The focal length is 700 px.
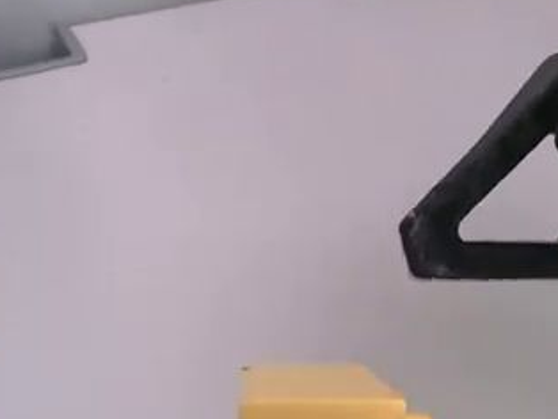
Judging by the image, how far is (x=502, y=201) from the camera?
0.400 meters

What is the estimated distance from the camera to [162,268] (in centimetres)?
33.0

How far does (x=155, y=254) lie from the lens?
13.16 inches

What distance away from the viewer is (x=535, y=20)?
1.731 ft

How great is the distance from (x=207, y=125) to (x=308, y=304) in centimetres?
12.2

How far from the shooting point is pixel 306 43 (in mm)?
454

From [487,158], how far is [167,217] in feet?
0.698

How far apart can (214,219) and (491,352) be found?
0.154m

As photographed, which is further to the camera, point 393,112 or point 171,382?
point 393,112

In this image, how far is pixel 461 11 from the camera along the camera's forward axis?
0.514 meters

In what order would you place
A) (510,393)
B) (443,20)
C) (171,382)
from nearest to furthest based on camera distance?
(171,382)
(510,393)
(443,20)

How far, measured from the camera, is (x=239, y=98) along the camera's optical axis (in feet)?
1.347

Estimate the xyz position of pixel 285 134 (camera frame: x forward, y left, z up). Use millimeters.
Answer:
(400, -4, 43)

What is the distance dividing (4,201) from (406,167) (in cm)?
21.4

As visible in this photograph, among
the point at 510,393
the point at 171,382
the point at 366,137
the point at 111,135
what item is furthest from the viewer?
the point at 366,137

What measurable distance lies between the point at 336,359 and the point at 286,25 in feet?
0.785

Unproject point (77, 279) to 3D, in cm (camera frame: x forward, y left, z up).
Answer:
(31.9, 9.0, -3.2)

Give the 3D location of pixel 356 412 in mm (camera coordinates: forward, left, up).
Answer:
(74, -8, -22)

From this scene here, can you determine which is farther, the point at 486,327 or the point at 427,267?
the point at 486,327

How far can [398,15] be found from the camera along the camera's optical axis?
0.495m

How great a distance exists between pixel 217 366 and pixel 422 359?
0.319ft

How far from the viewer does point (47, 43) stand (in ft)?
1.405

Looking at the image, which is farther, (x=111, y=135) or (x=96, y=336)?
(x=111, y=135)
